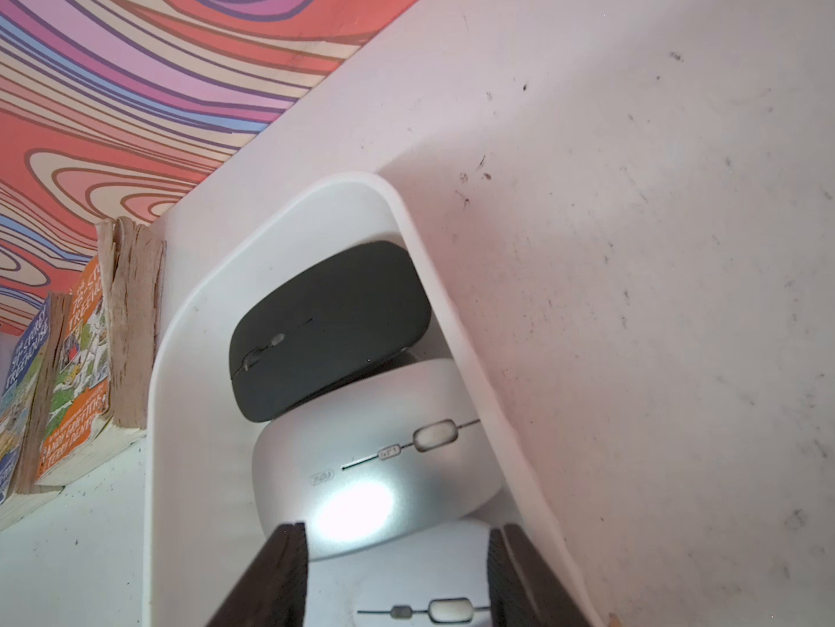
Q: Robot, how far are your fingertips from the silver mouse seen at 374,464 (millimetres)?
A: about 55 millimetres
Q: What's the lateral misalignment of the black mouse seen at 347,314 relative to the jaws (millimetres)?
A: left 27 millimetres
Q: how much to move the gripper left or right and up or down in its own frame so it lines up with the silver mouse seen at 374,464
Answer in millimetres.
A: left 12 millimetres / down 23 millimetres
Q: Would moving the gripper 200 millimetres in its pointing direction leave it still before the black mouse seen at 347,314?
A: no
